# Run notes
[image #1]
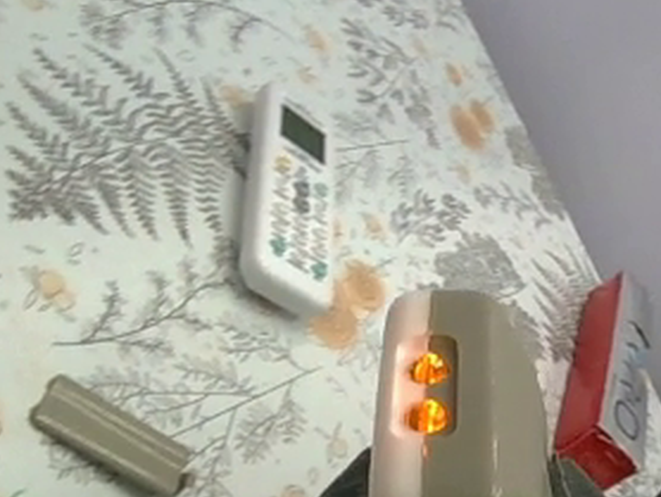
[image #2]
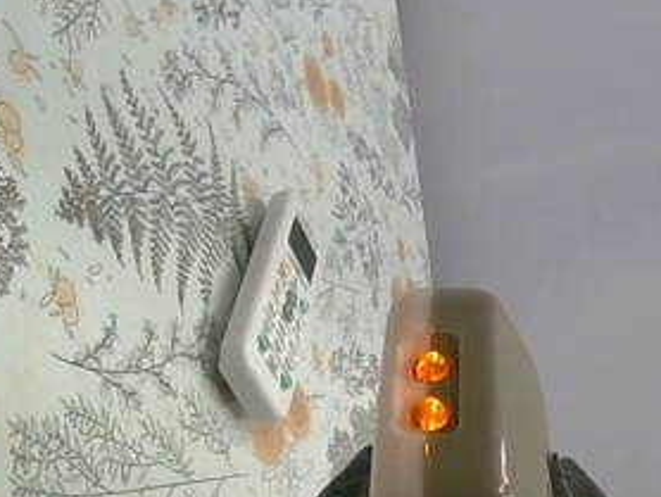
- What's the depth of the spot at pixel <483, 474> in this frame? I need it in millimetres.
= 103
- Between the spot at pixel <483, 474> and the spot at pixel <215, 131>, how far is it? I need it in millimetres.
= 395
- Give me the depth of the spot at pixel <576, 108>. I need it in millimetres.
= 884
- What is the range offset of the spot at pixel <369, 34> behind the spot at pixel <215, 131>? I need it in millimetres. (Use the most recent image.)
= 322
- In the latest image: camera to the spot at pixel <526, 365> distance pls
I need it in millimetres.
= 127
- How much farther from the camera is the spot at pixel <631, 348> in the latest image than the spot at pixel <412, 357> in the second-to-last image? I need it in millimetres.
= 693
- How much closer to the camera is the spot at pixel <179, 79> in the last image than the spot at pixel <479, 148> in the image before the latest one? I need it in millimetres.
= 256
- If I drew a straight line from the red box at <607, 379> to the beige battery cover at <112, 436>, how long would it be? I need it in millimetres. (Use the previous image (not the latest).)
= 359
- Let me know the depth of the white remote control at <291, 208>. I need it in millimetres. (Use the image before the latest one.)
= 461
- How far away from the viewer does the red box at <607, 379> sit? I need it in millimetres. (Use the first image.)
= 592
